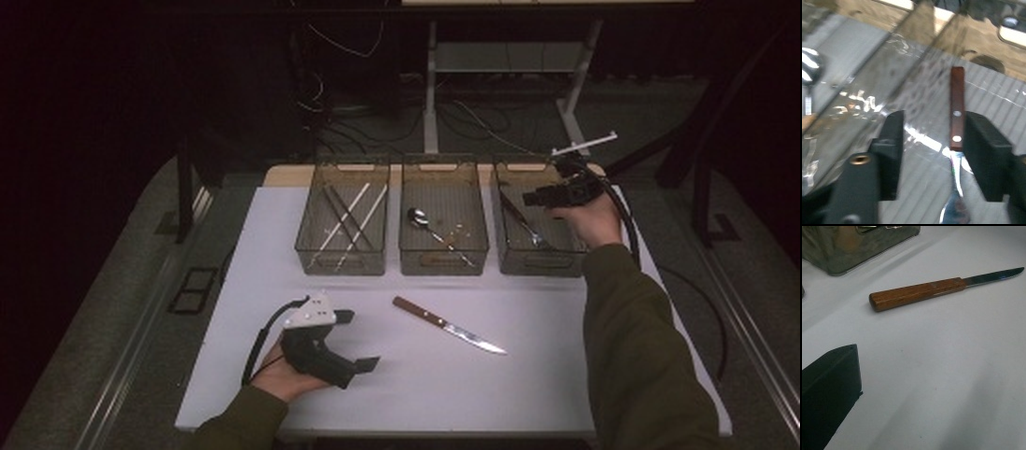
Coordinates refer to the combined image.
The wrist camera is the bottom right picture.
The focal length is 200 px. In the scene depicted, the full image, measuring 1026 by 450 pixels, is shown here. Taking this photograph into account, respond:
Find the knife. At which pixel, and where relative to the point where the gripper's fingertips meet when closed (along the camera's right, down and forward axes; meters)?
(926, 291), offset (-0.010, -0.052, 0.082)

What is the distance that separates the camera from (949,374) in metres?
0.150

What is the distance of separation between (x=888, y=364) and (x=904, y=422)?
43mm

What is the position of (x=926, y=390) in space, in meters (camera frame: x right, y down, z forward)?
(0.009, 0.037, 0.141)

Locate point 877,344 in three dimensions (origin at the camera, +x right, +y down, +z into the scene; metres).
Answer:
(-0.027, 0.005, 0.163)

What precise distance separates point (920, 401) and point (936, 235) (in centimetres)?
24.7

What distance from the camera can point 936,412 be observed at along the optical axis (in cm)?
13.2

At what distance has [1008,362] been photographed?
16.0 centimetres

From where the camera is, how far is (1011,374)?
153 millimetres

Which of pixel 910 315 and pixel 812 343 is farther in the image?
pixel 910 315

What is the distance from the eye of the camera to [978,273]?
0.240 m

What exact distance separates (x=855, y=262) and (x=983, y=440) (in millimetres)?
199

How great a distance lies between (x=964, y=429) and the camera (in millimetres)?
126

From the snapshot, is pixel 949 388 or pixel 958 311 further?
pixel 958 311

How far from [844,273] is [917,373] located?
0.132 metres

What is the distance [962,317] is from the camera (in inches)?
7.44

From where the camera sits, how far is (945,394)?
140mm

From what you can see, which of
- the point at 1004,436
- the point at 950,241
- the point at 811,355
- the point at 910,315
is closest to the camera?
the point at 1004,436
